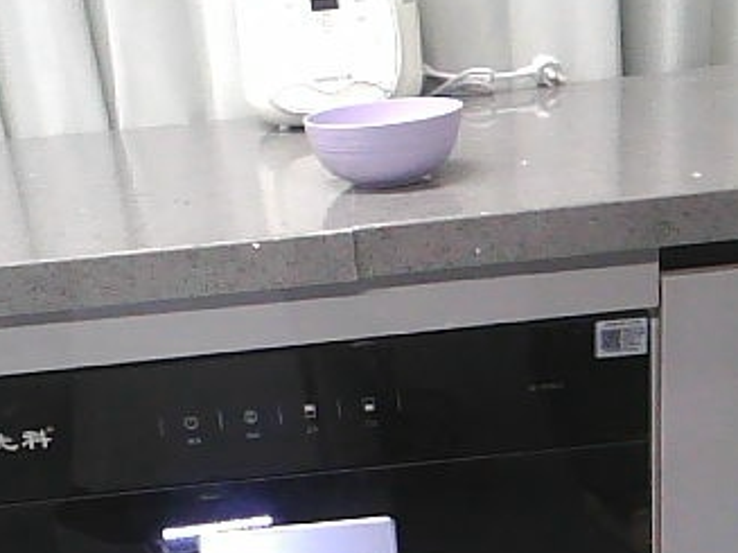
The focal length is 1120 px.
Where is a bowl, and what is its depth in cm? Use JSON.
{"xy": [380, 143], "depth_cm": 88.7}
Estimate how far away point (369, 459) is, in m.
0.908
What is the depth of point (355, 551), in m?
0.939
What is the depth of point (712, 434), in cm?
90.1
